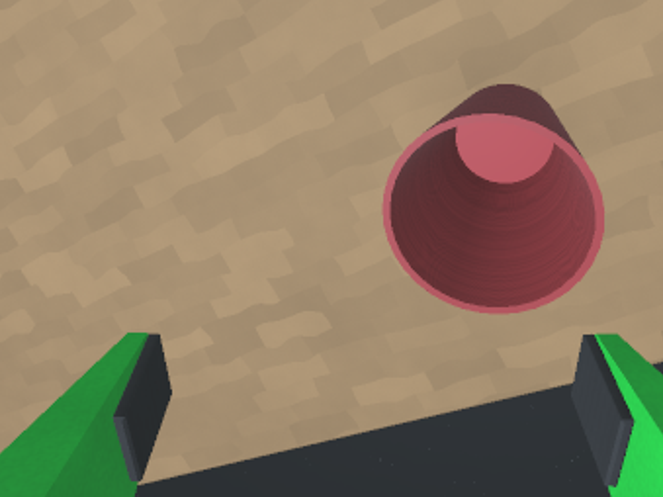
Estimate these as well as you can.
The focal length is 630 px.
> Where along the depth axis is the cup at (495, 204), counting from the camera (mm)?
Roughly 317 mm.
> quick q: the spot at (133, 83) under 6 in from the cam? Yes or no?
No
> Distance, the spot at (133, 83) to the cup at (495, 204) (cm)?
Roughly 23.0 cm in a straight line.
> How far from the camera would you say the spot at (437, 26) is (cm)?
Estimated at 31.4 cm.
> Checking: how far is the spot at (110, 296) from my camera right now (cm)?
Depth: 46.5 cm.
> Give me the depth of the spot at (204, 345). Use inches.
The spot at (204, 345) sits about 18.0 in away.
